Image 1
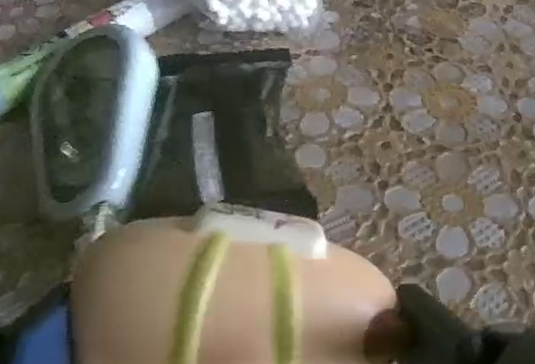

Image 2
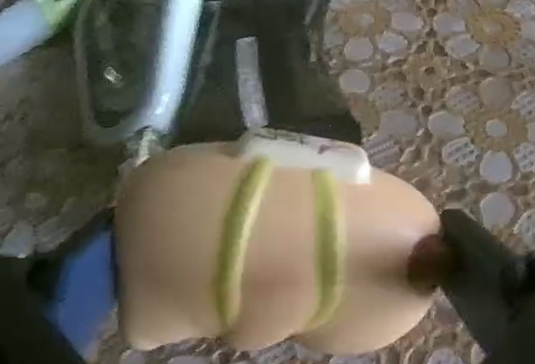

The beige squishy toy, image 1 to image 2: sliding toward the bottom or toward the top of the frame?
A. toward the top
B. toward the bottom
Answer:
A
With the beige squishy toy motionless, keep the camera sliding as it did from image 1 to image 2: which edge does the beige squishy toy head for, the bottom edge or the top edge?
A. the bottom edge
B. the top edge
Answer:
B
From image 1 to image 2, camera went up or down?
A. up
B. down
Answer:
B
